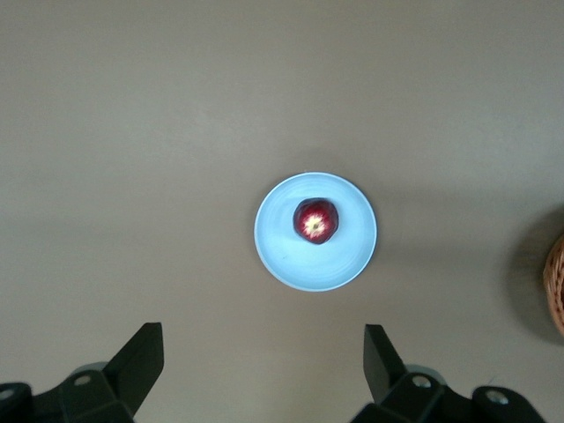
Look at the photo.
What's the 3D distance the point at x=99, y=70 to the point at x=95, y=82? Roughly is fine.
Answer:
~20 mm
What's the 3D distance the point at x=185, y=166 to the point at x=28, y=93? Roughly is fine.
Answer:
~307 mm
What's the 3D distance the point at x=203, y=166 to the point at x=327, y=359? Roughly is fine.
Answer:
~416 mm
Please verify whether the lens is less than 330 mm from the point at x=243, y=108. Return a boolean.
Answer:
false
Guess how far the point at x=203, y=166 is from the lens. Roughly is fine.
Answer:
~589 mm
